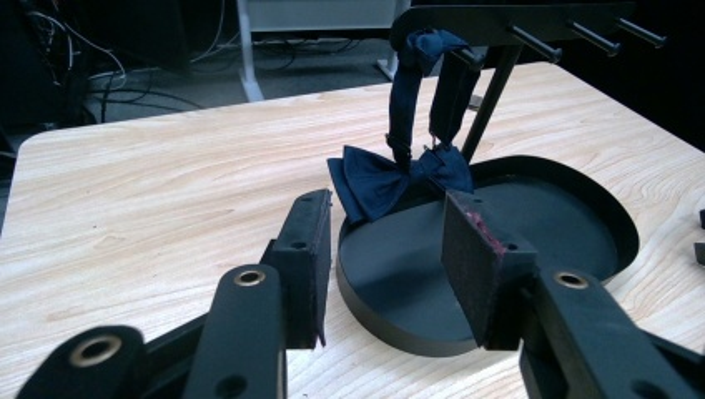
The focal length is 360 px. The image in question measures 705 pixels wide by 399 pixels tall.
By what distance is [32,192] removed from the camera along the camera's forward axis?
327 millimetres

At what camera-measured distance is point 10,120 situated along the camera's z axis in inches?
47.63

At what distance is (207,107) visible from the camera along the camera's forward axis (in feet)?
4.942

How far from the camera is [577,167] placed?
1.474 ft

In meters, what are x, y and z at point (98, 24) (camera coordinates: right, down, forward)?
(-1.041, -0.721, 1.467)

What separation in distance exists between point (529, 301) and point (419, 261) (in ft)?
0.824

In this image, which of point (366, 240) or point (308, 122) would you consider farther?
point (308, 122)

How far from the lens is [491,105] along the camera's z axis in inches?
11.51

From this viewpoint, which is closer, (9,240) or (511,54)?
(511,54)

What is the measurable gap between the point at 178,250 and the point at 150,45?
1445mm

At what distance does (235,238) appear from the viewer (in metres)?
0.318

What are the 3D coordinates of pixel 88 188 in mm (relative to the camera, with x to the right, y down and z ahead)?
(-248, -11, 337)

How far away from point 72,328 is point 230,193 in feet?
0.524

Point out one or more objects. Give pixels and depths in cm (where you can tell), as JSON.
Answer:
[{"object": "dark blue bow tie", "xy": [398, 177]}, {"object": "oval black tray", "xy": [599, 225], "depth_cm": 37.5}]

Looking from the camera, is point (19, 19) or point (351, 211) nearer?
point (351, 211)

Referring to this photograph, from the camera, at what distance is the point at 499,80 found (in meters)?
0.277

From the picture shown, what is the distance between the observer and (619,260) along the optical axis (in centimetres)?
34.0

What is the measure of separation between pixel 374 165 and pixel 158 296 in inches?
7.52
